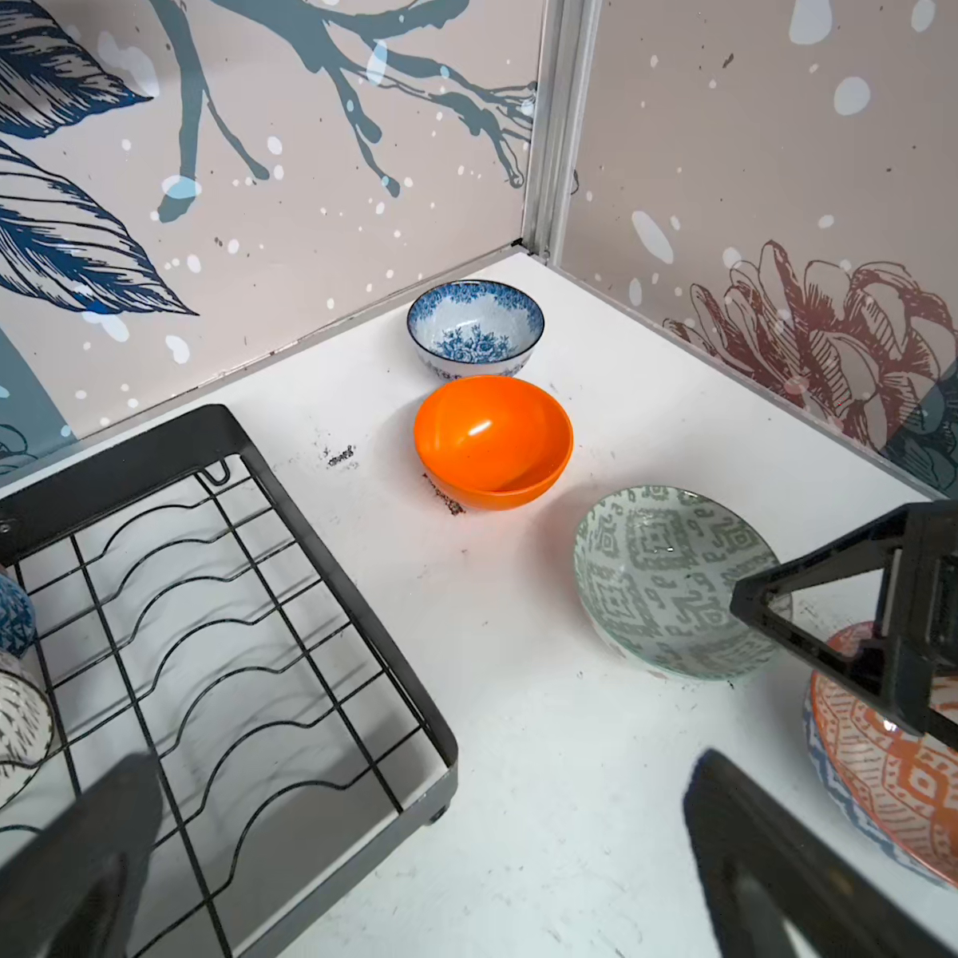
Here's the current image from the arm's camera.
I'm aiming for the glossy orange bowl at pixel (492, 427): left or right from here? Should be right.
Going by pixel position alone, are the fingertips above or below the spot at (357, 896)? In the image, the fingertips are above the spot at (357, 896).
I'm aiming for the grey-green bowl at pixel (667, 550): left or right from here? Should be right.
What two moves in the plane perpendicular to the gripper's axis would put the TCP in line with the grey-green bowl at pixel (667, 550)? To center the grey-green bowl at pixel (667, 550) on the tool axis, the gripper moves 6.6 inches right and 4.8 inches down.
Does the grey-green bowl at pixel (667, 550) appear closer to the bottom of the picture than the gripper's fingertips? No.
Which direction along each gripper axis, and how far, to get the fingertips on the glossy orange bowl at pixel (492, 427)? Move the gripper 2.3 inches right, 2.9 inches down and 12.7 inches forward.
